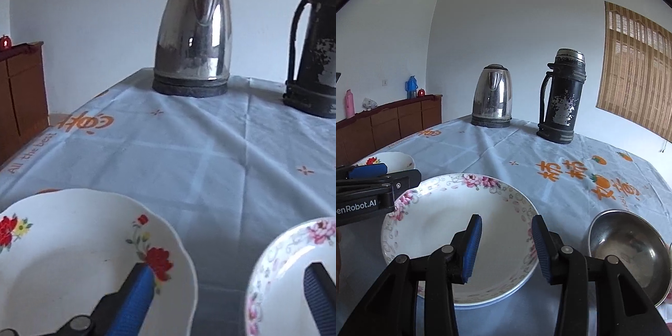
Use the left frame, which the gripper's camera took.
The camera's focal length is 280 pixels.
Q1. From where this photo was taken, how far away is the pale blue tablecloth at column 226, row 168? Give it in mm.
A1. Roughly 306 millimetres.

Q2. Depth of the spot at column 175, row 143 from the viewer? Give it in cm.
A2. Somewhere near 35.1 centimetres.

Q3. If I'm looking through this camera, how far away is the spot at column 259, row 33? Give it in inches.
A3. About 59.9 inches.

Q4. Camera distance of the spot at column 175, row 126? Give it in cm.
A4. 39.4 centimetres.

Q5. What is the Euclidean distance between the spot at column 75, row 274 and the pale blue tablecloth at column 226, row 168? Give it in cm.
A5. approx 19.8 centimetres

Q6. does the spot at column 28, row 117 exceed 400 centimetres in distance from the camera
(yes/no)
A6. no

